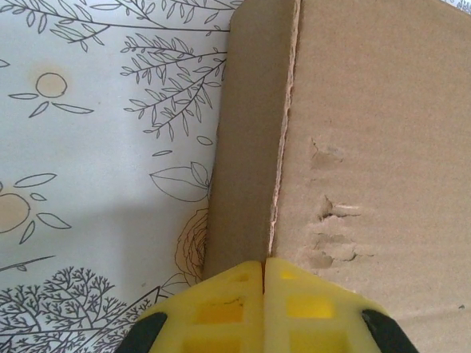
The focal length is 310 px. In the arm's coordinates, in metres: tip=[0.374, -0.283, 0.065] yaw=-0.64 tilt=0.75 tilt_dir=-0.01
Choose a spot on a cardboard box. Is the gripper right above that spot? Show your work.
Cardboard box: pixel (362, 172)
Spot straight below the gripper: (216, 251)
Error right in the image ≈ 0.044 m
Error up in the image ≈ 0.029 m
Image right, in the arm's axes = (cos(yaw), sin(yaw)) = (cos(-0.64), sin(-0.64)) = (0.802, -0.597)
Image up, in the arm's axes = (-sin(yaw), cos(yaw)) = (0.597, 0.802)
Move = error right · image right + error up · image up = 0.044 · (0.802, -0.597) + 0.029 · (0.597, 0.802) = (0.053, -0.003) m
Target = tip + move = (0.374, -0.283) + (0.053, -0.003) = (0.427, -0.286) m
Distance to move = √(0.053² + (-0.003)²) = 0.053 m
Lined up (within 0.02 m)? 0.053 ≥ 0.02, so no
